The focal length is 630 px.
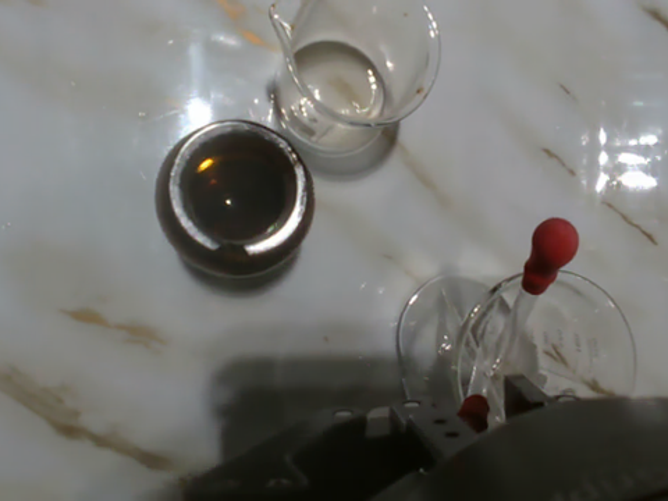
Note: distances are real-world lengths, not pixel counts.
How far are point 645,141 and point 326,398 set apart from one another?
0.705 feet

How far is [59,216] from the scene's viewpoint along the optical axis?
279 millimetres

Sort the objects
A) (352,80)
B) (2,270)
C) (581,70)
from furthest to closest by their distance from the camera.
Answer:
(581,70) → (352,80) → (2,270)

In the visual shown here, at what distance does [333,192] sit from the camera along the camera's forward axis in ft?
0.987

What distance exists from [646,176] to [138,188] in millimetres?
258

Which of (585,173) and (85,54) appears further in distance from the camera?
(585,173)

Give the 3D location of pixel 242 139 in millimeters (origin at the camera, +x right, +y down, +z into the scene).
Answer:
(-29, -35, 202)

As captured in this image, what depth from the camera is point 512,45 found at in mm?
316

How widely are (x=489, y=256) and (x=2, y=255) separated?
22.3 cm

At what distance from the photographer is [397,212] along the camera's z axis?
0.306 metres

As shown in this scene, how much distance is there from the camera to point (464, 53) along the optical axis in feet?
1.023

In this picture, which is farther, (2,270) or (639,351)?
(639,351)

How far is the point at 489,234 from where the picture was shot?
1.033ft

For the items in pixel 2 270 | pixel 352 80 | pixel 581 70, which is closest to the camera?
pixel 2 270

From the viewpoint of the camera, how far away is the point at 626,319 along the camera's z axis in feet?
1.078

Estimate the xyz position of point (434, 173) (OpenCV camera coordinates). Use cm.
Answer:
(5.0, -3.8, 31.0)

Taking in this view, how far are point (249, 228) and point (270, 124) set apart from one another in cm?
10.7

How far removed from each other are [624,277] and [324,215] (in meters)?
0.164

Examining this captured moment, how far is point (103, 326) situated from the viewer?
0.927 feet

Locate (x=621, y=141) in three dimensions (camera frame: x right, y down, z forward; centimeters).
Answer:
(15.2, -5.8, 32.8)

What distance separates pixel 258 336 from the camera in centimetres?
29.5

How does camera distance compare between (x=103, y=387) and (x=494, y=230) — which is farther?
(x=494, y=230)

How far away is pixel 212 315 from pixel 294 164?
11.4cm
